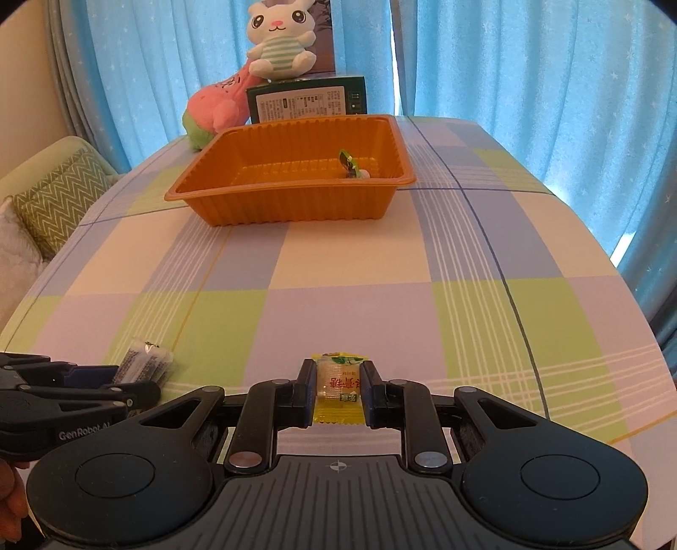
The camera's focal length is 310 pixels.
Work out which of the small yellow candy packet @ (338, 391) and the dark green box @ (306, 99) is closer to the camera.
small yellow candy packet
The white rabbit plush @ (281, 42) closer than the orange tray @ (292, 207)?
no
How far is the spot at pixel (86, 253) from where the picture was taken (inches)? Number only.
14.2
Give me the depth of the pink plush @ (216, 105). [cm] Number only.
51.1
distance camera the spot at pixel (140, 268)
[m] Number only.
0.320
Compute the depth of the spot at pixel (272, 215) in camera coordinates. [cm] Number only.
34.5
